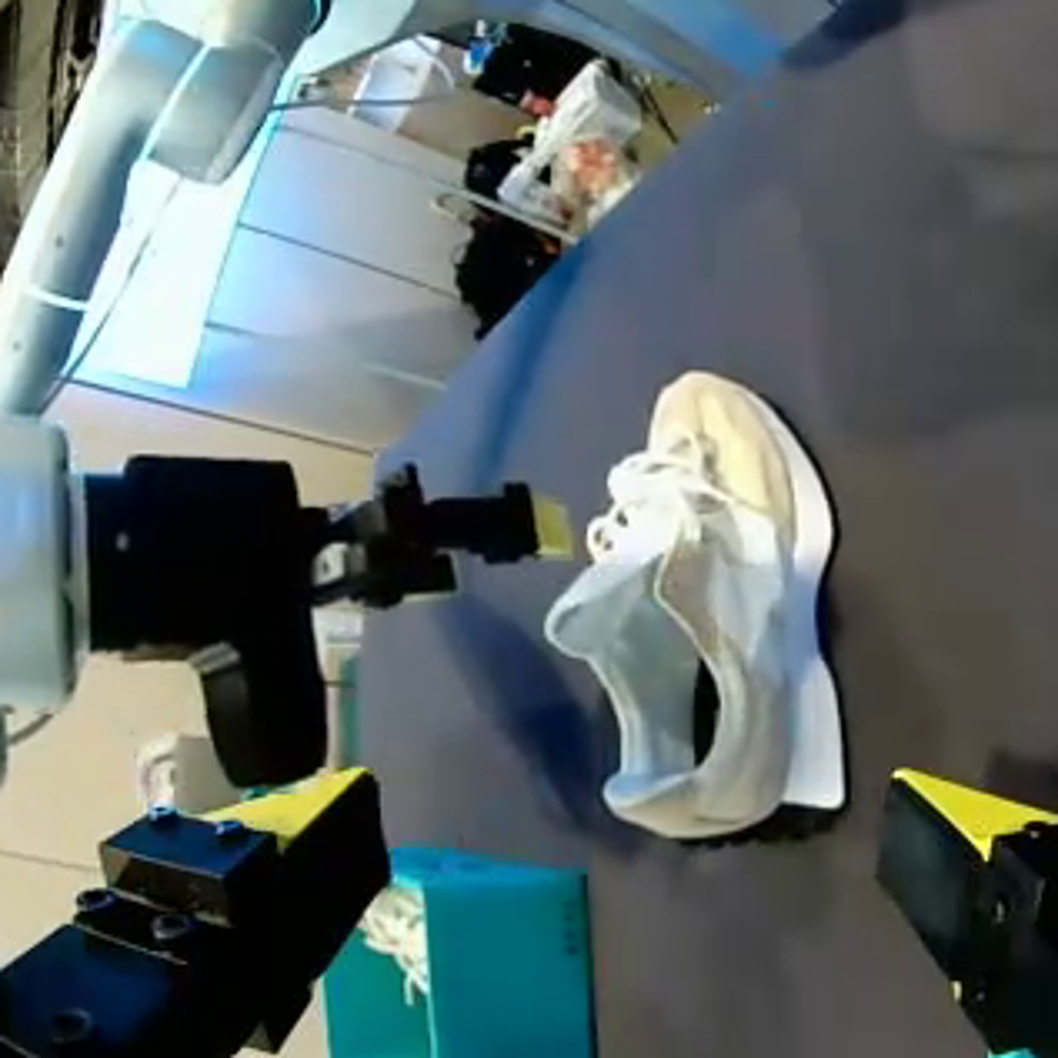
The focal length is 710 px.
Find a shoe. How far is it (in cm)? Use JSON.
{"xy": [689, 602], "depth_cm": 33.9}
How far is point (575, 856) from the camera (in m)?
0.53
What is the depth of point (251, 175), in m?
1.69
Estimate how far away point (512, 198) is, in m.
2.55
